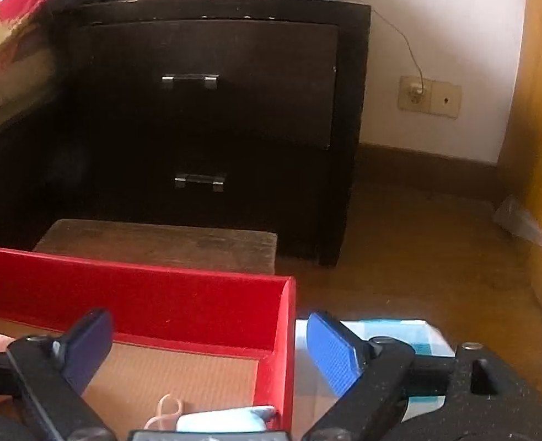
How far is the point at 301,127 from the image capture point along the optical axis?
629mm

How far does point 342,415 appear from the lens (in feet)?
0.211

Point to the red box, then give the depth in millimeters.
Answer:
[123,271], 263 millimeters

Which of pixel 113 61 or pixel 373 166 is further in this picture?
pixel 373 166

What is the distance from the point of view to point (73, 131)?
0.691m

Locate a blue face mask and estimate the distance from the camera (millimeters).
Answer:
(221, 419), 160 millimeters

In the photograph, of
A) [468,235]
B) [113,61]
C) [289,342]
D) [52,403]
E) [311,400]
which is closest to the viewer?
[52,403]

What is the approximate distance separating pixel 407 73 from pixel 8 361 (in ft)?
3.353

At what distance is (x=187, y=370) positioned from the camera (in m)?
0.268

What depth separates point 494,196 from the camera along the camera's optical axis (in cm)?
100.6

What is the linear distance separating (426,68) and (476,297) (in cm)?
54.8

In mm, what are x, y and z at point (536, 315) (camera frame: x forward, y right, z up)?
(687, 545, -185)

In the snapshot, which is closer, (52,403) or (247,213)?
(52,403)

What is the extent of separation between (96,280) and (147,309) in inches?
1.65

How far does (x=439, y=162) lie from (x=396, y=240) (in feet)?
0.967

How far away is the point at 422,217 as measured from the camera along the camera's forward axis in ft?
3.164

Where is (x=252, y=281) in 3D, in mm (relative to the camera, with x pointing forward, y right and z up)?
(262, -11, -39)

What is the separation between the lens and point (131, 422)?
227 mm

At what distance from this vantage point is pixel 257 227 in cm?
75.4
